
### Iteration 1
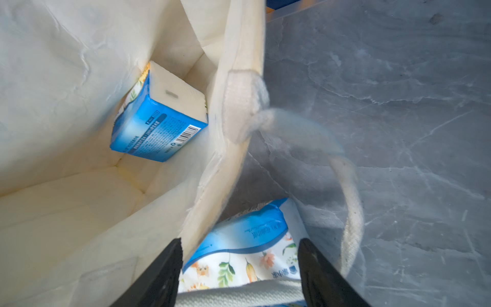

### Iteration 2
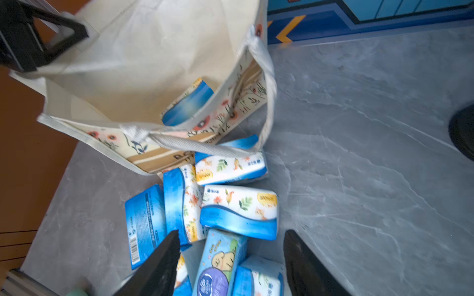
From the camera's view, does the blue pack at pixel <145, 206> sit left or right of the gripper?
left

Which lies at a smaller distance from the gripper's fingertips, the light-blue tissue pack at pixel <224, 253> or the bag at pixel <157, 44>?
light-blue tissue pack

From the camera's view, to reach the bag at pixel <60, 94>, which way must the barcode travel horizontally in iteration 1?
left

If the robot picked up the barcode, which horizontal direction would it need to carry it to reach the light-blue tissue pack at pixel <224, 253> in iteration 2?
right

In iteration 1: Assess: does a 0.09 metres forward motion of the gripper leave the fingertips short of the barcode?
yes

